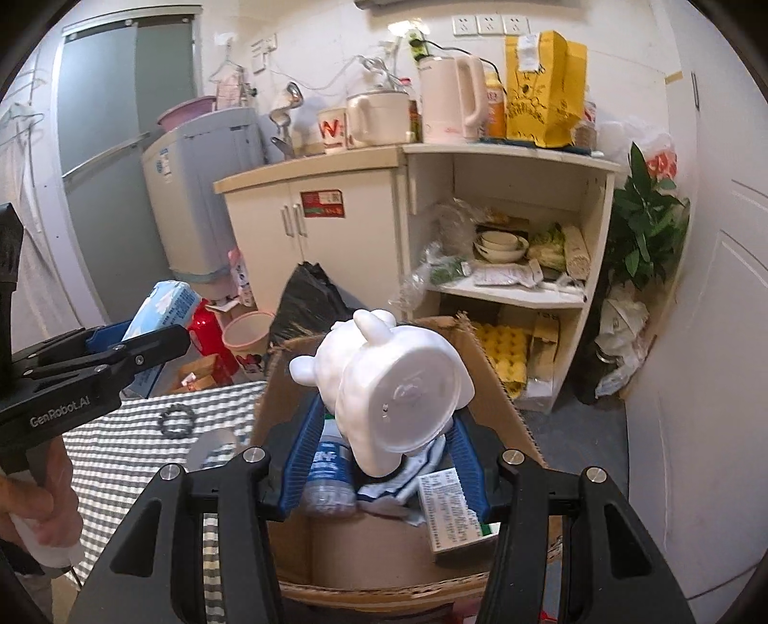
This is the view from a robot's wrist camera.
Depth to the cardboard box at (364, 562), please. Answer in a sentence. The range from the camera to the cardboard box at (364, 562) is 24.4 centimetres.
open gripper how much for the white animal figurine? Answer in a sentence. A grasp on the white animal figurine requires a jaw opening of about 4.5 centimetres.
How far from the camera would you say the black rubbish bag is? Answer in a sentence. The black rubbish bag is at a depth of 83.5 centimetres.
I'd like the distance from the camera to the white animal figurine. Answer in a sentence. The depth of the white animal figurine is 9.0 centimetres.
